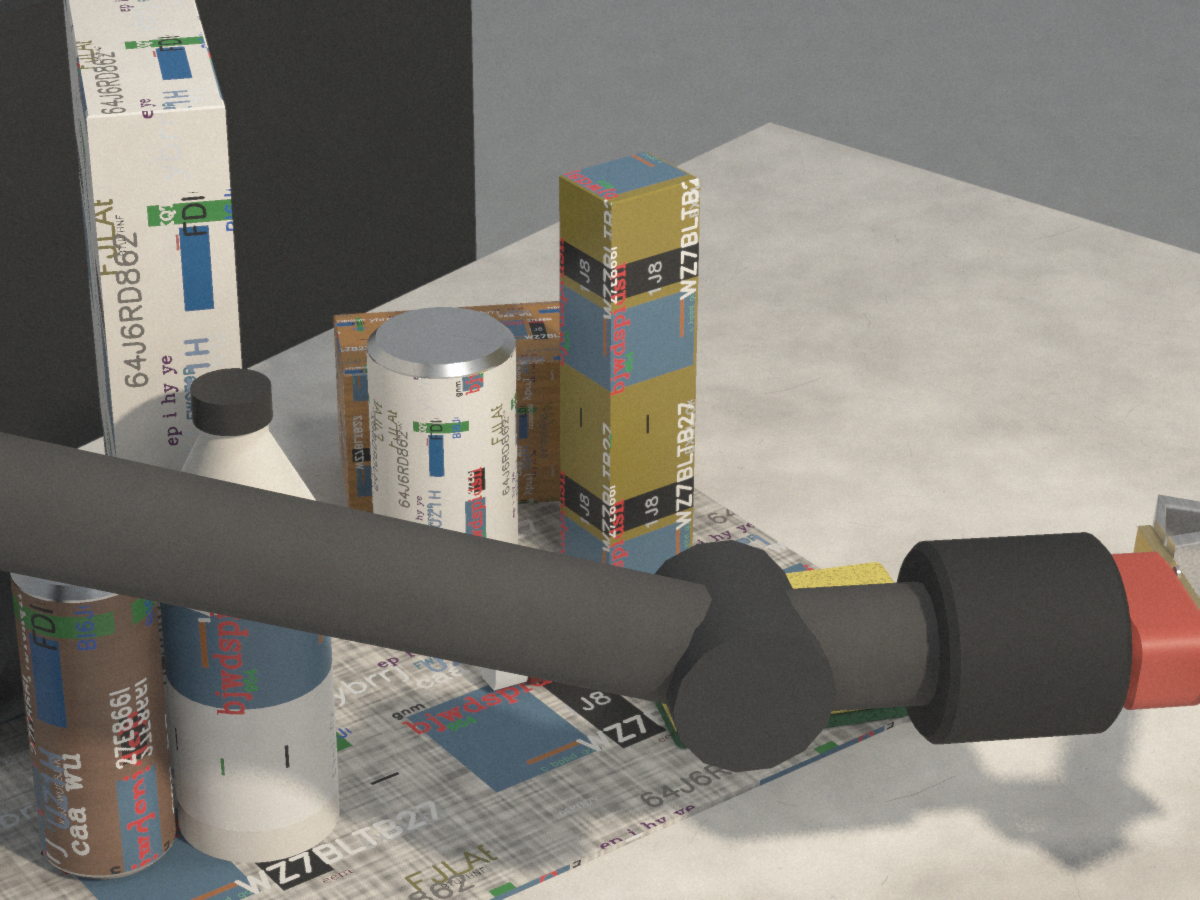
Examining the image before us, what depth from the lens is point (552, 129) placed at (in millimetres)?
3429

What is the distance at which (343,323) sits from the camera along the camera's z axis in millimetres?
1367

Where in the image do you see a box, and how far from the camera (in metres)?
(628,360), 1.243 metres

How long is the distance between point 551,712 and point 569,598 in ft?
0.795

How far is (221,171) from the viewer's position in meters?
1.051

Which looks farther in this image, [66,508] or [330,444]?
[330,444]

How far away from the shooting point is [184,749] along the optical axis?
1102 mm

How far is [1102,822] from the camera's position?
1145 millimetres

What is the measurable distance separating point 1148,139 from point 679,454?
7.363 feet

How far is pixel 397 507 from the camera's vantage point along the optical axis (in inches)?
49.77

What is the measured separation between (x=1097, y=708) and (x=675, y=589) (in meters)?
0.159

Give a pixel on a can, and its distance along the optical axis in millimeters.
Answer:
(95,726), 1066 millimeters

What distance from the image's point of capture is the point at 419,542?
961mm

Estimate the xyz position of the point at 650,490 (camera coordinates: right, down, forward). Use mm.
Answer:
(23, 18, 1283)

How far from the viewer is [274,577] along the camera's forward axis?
94.0 cm

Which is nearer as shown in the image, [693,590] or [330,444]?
[693,590]

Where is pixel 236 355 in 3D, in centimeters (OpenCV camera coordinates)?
(-14.0, -3.6, 108.7)

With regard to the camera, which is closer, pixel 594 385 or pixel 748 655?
pixel 748 655
